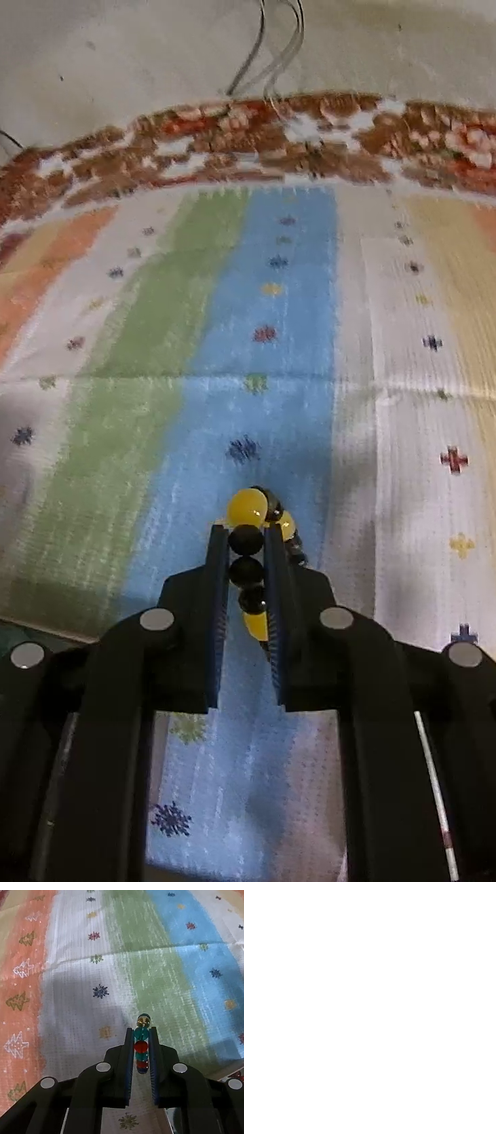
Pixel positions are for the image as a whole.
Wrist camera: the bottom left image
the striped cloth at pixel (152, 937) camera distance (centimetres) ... 30.0
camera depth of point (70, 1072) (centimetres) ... 21.3
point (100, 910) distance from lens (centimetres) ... 33.0
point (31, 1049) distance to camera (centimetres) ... 22.3
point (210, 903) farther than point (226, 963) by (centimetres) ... 7.4
